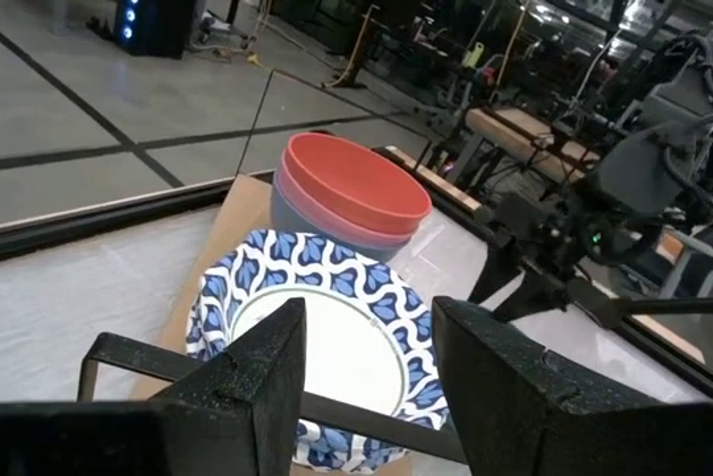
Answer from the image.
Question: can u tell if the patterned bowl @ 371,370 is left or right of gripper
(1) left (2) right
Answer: (2) right

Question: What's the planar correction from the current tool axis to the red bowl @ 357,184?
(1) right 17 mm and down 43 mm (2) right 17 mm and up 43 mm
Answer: (1) right 17 mm and down 43 mm

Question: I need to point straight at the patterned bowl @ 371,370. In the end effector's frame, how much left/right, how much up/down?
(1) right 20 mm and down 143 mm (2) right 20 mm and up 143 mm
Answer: (1) right 20 mm and down 143 mm

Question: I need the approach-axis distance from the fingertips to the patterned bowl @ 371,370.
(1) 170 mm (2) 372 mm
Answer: (1) 170 mm

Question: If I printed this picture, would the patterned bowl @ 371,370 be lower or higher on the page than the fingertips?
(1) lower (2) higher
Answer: (1) lower

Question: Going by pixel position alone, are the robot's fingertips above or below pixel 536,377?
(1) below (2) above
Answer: (2) above

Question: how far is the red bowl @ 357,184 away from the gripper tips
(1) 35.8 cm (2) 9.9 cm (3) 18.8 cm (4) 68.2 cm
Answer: (1) 35.8 cm

